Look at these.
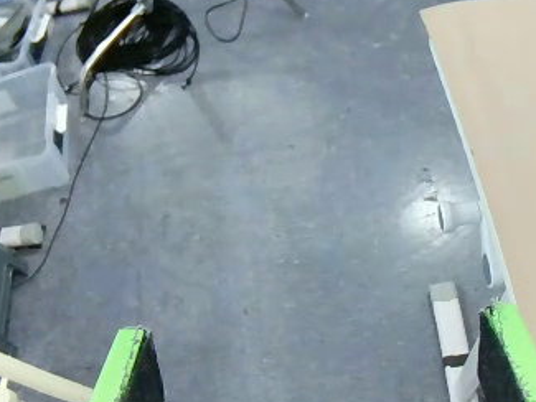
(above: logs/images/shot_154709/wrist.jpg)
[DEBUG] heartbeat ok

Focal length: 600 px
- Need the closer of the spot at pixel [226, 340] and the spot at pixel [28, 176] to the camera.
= spot at pixel [226, 340]
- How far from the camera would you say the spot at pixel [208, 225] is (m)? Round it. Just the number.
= 1.5
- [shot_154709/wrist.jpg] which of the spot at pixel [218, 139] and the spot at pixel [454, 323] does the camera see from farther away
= spot at pixel [218, 139]
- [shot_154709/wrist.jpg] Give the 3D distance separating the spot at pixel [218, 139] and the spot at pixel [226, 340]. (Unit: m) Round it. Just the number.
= 0.6
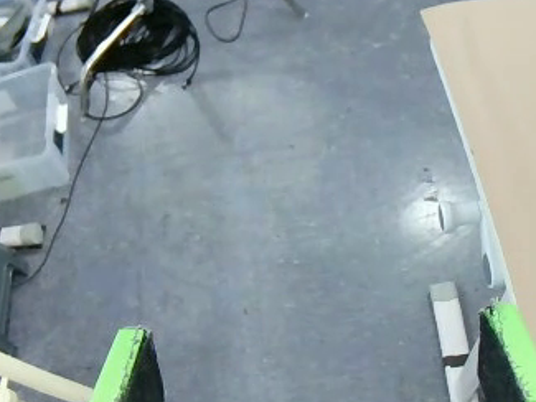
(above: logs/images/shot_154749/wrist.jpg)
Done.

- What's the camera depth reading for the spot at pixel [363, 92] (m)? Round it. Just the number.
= 1.7
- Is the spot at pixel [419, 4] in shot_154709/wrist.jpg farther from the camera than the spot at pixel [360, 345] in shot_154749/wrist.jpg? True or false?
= True
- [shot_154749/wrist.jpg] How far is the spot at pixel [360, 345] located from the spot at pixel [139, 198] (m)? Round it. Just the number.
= 0.7
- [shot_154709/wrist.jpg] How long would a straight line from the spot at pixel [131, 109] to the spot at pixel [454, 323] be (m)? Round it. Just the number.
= 1.1
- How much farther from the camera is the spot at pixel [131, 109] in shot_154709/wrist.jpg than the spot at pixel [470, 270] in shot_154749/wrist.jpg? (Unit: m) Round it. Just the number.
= 0.4
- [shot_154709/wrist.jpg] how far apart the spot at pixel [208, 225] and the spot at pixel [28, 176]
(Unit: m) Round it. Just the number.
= 0.6
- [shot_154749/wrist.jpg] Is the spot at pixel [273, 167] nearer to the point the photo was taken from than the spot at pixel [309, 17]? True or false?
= True
